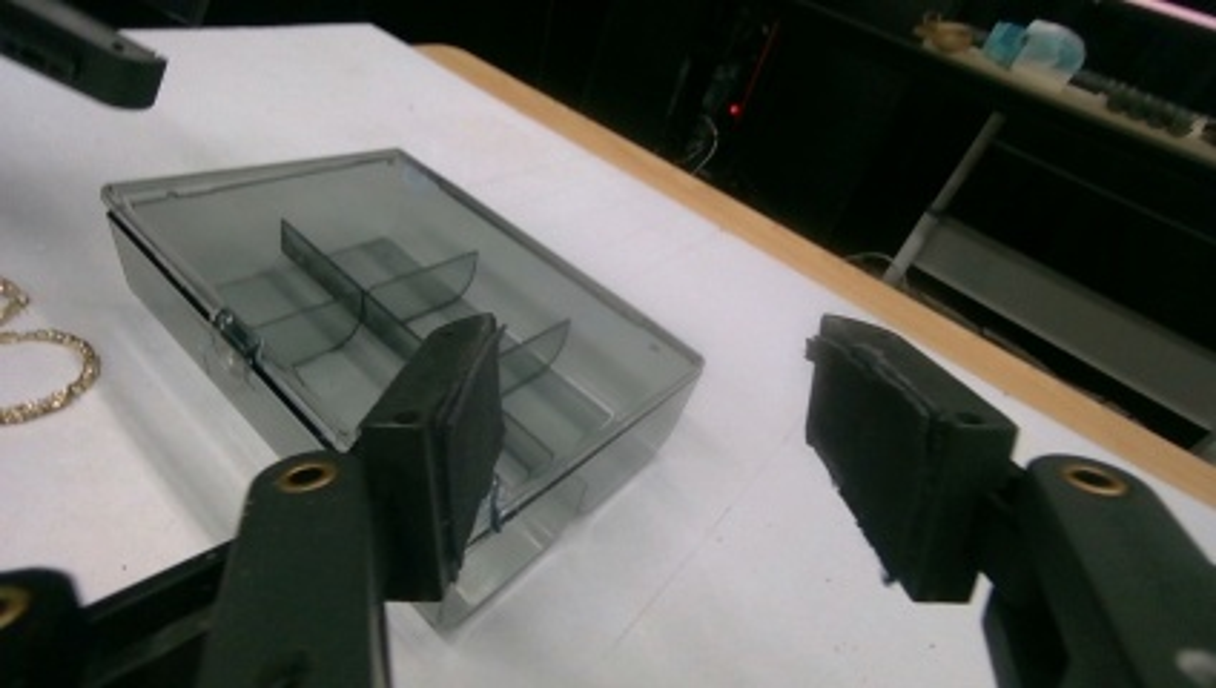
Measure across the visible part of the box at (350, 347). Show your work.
Real size ≈ 13.0 cm
Opposite edges: (258, 432), (496, 215)
Size in pixels = √((496 - 258)² + (432 - 215)²) = 322 px
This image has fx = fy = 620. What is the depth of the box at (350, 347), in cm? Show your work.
Depth = focal length · real size / size in pixels = 620 · 13.0 / 322 = 25.0 cm
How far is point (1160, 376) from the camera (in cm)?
132.7
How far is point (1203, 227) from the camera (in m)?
1.20
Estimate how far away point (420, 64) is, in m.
0.53
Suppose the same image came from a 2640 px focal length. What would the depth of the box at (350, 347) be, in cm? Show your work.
Depth = focal length · real size / size in pixels = 2640 · 13.0 / 322 = 106.6 cm
